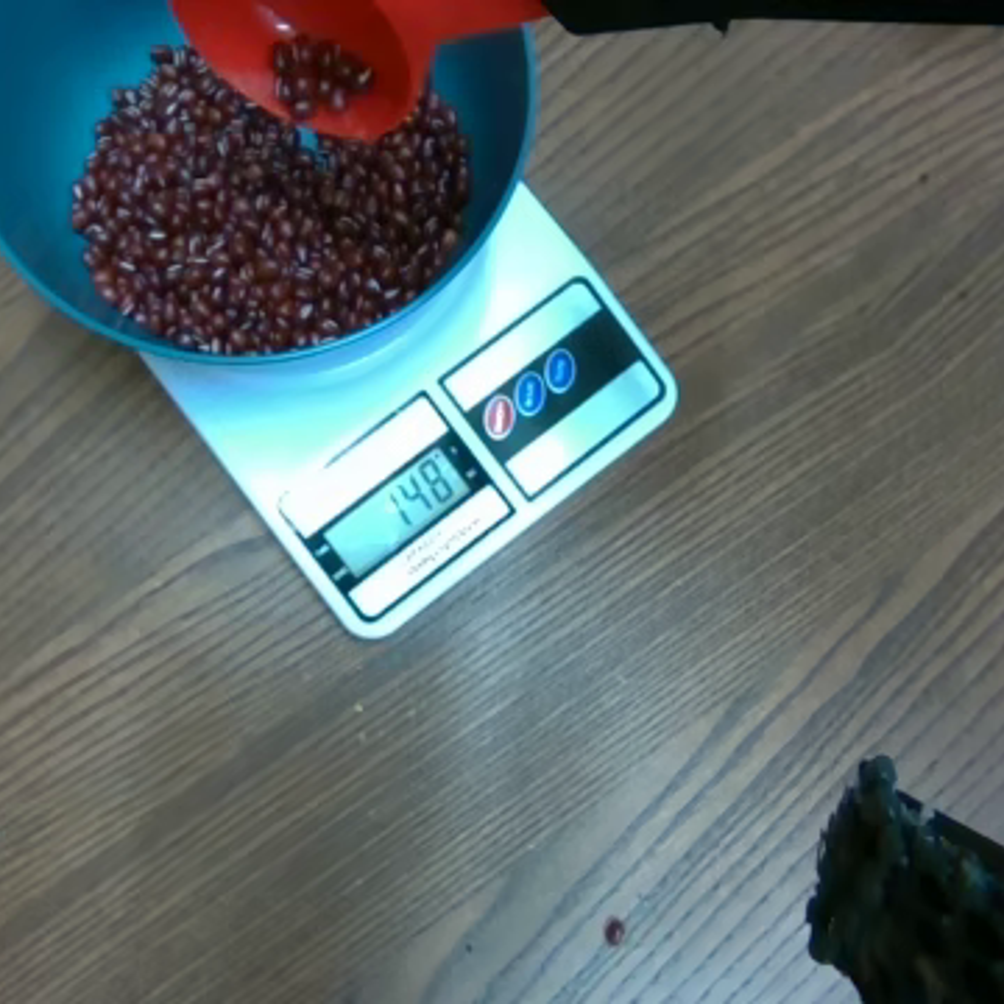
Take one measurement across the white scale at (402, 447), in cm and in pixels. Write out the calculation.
Actual size ≈ 15.3 cm
Edge pixels: (255, 505), (587, 259)
Apparent size = √((587 - 255)² + (505 - 259)²) = 413 px
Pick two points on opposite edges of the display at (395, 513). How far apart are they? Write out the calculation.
Actual size ≈ 5.2 cm
Edge pixels: (342, 556), (453, 467)
Apparent size = √((453 - 342)² + (556 - 467)²) = 142 px
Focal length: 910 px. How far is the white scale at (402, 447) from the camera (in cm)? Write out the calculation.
Depth = focal length · actual size / apparent size = 910 · 15.3 / 413 = 33.7 cm
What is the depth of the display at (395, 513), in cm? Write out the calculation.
Depth = focal length · actual size / apparent size = 910 · 5.2 / 142 = 33.3 cm
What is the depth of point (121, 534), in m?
0.34
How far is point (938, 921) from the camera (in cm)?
7.9
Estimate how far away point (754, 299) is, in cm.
36.1
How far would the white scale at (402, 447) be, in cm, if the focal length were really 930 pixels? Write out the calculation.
Depth = focal length · actual size / apparent size = 930 · 15.3 / 413 = 34.5 cm
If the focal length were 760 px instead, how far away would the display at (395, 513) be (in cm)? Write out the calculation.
Depth = focal length · actual size / apparent size = 760 · 5.2 / 142 = 27.8 cm
